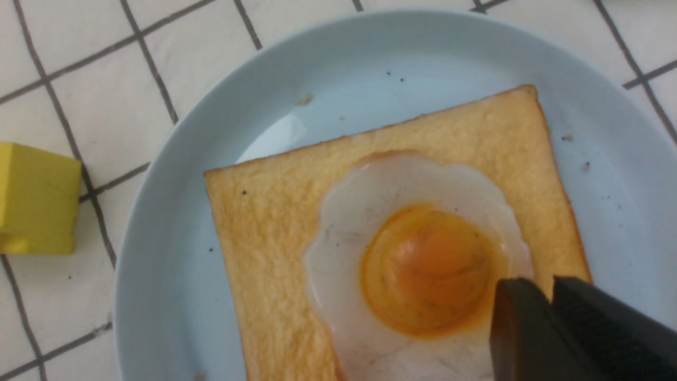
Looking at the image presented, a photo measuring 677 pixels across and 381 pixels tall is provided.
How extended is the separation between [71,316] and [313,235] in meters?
0.097

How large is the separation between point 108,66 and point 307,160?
0.093 meters

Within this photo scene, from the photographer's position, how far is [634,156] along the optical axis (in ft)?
0.530

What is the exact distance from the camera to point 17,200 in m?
0.152

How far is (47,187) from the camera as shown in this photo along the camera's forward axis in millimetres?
164

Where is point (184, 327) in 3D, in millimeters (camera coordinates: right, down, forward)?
(-58, 46, 171)

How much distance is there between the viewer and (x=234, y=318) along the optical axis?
0.172 meters

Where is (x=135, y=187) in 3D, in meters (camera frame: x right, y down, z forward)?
(-0.080, -0.004, 0.181)

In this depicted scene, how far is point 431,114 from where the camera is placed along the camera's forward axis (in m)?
0.161

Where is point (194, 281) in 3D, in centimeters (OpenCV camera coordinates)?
(-5.6, 3.0, 17.4)

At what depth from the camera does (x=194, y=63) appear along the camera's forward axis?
18.6cm

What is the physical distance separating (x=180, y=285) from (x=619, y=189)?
158mm

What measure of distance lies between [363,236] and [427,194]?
0.024 meters

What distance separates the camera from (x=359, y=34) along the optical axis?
0.560ft

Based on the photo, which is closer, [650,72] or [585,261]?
[585,261]

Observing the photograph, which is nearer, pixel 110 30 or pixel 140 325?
pixel 140 325

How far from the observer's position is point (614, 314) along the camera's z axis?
9.4 cm

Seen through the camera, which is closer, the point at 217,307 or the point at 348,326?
the point at 348,326

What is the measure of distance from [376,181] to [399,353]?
0.054 metres

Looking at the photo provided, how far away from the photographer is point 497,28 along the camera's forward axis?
0.164m

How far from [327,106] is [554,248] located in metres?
0.092
